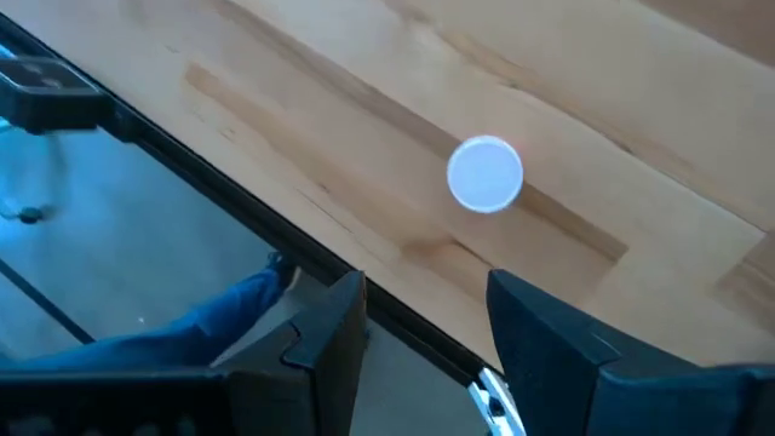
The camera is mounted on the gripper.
If I want the fingers aimed exactly at the white cap, how do I shift them without going forward (centimetres)? Number only. Count right and down as positive.
2.2, -2.1
In the direction the gripper is pointing, how far off is the white cap (centimetres)? Number only.
4.3
